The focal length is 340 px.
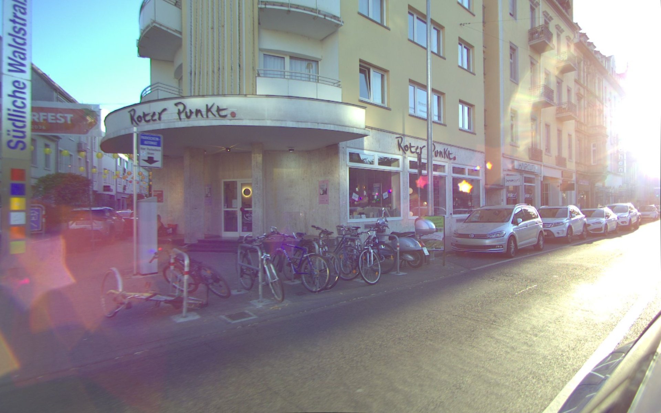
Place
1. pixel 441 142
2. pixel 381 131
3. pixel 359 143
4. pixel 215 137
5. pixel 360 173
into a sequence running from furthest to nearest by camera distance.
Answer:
pixel 360 173 → pixel 441 142 → pixel 381 131 → pixel 359 143 → pixel 215 137

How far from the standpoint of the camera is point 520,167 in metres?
22.3

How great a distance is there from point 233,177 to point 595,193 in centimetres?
3837

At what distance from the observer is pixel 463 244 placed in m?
10.8

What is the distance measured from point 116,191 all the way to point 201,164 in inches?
1935

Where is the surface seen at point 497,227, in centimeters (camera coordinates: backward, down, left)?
(-1114, 79, -559)

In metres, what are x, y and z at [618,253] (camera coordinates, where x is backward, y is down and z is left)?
(-10.43, 1.50, -8.94)

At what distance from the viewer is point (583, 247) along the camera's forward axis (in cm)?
1247

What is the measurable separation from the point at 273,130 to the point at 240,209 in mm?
4304

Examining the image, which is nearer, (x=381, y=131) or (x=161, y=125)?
(x=161, y=125)

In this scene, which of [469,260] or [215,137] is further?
[215,137]

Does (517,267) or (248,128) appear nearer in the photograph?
(517,267)

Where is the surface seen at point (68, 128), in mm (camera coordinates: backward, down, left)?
(-16115, -3344, 12137)

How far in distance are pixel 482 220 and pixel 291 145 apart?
22.7 feet

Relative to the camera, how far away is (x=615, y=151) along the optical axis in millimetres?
41870

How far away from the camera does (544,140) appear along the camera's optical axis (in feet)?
83.1

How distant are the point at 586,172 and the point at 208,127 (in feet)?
118

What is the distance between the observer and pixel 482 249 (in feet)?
33.9

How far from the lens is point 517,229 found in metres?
10.6

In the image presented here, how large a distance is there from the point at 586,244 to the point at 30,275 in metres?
17.7

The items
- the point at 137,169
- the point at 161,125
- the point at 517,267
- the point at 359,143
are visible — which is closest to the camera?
the point at 137,169

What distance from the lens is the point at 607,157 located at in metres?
34.6

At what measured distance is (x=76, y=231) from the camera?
11.5m
